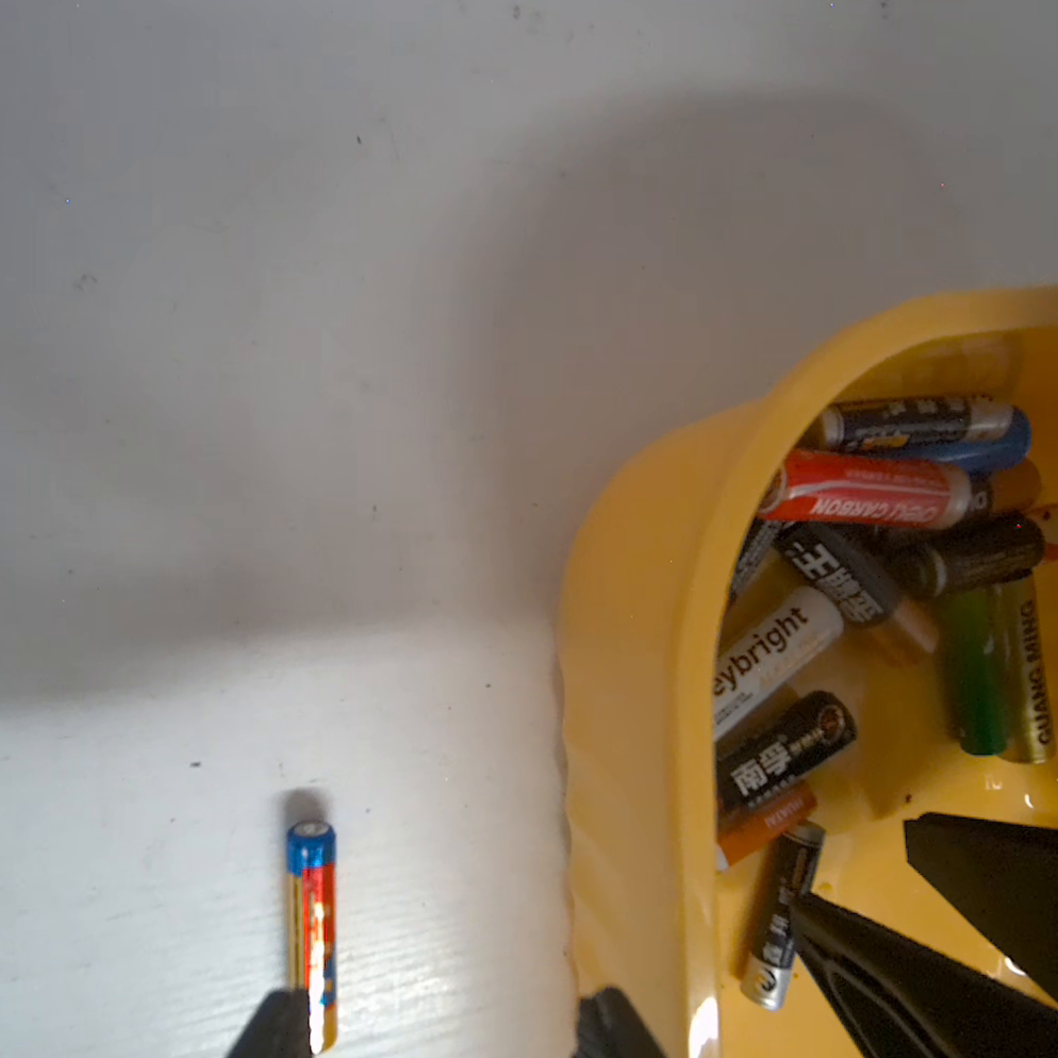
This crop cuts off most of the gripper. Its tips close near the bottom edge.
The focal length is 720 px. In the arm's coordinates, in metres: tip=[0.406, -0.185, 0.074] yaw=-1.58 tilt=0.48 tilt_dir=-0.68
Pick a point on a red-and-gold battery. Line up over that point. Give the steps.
Red-and-gold battery: pixel (313, 841)
Spot straight below the gripper: (365, 844)
Error right in the picture ≈ -0.012 m
Error up in the picture ≈ 0.005 m
Picture right, in the arm's axes = (cos(yaw), sin(yaw)) = (cos(-1.58), sin(-1.58)) = (-0.009, -1.000)
Picture up, in the arm's axes = (-sin(yaw), cos(yaw)) = (1.000, -0.009)
Move = error right × picture right + error up × picture up = -0.012 × (-0.009, -1.000) + 0.005 × (1.000, -0.009) = (0.005, 0.012) m
Goal = tip + move = (0.406, -0.185) + (0.005, 0.012) = (0.411, -0.173) m
Length of the move = √(0.005² + 0.012²) = 0.013 m
Lined up before the move (within 0.02 m)? 0.013 < 0.02, so yes
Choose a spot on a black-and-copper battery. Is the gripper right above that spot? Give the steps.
Black-and-copper battery: pixel (795, 858)
Spot straight below the gripper: (365, 844)
Error right in the picture ≈ 0.103 m
Error up in the picture ≈ -0.014 m
Picture right, in the arm's axes = (cos(yaw), sin(yaw)) = (cos(-1.58), sin(-1.58)) = (-0.009, -1.000)
Picture up, in the arm's axes = (-sin(yaw), cos(yaw)) = (1.000, -0.009)
Move = error right × picture right + error up × picture up = 0.103 × (-0.009, -1.000) + (-0.014) × (1.000, -0.009) = (-0.015, -0.103) m
Goal = tip + move = (0.406, -0.185) + (-0.015, -0.103) = (0.391, -0.288) m
Length of the move = √((-0.015)² + (-0.103)²) = 0.104 m
Lined up (within 0.02 m)? 0.104 ≥ 0.02, so no
